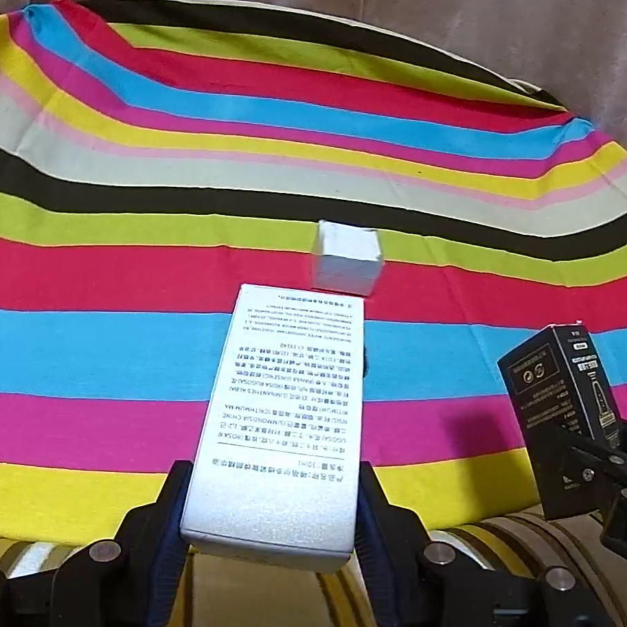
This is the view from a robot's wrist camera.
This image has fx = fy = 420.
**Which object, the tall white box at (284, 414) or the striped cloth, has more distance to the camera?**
The striped cloth is the more distant one.

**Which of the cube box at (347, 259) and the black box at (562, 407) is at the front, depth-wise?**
The black box, by the look of it.

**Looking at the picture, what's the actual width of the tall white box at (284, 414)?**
I'd put it at 4.0 cm.

